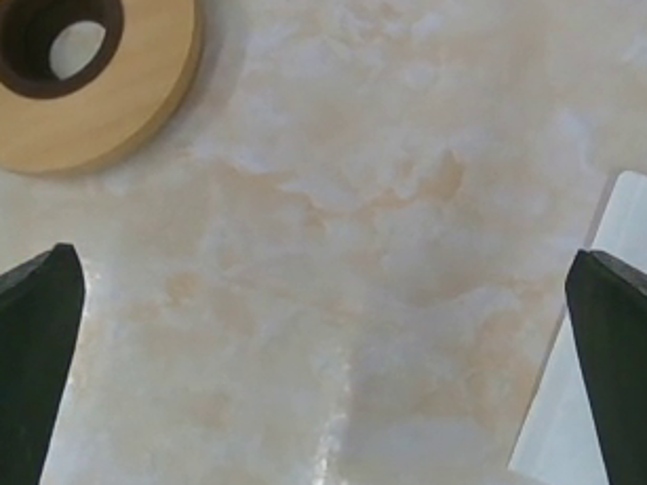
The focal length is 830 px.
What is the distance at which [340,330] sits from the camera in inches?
12.49

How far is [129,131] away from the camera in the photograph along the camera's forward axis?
12.60 inches

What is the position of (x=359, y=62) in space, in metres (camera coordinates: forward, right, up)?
(0.334, 0.015, 0.074)

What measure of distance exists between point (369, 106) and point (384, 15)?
0.131ft

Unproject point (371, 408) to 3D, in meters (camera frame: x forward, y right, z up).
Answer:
(0.310, 0.018, -0.060)

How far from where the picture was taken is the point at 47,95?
1.080ft

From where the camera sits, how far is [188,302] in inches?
13.02

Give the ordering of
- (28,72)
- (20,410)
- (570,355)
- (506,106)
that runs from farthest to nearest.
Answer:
(28,72), (506,106), (570,355), (20,410)

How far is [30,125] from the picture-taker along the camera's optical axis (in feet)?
1.075

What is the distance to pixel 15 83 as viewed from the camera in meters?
0.333

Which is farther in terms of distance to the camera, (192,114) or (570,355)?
(192,114)

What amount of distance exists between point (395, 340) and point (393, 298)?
1.6cm

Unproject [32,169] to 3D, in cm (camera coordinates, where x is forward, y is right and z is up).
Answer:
(32.5, -11.4, 2.9)

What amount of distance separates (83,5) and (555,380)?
0.245 metres

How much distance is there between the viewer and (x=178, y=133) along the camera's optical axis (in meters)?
0.344

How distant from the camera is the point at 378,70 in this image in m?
0.332

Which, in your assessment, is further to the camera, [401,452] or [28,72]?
[28,72]

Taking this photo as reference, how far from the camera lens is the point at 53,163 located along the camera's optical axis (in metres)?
0.324

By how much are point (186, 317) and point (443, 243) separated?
0.342 feet

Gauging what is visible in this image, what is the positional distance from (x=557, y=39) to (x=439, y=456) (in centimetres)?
16.6

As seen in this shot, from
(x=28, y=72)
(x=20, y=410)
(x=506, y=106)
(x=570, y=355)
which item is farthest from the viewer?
(x=28, y=72)

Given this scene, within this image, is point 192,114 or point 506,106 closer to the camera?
point 506,106
